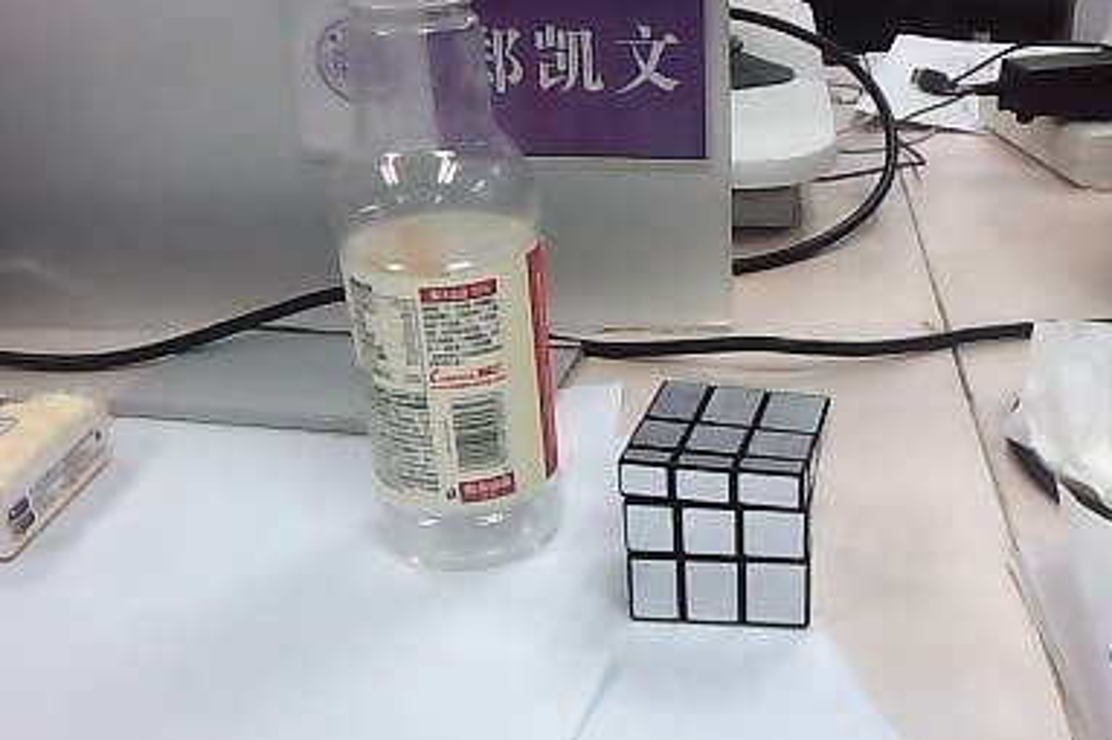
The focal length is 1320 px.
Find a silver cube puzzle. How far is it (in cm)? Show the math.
Location: (718, 459)
Opposite edges: (706, 622), (728, 388)
Apparent span = √((728 - 706)² + (622 - 388)²) = 235 px
True span ≈ 7.7 cm
Distance from the camera = focal length × true span / apparent span = 1320 × 7.7 / 235 = 43.3 cm
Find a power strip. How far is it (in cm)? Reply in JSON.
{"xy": [1087, 152], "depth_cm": 80.8}
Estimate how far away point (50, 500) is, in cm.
47.8
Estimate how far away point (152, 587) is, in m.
0.444
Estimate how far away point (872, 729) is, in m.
0.375
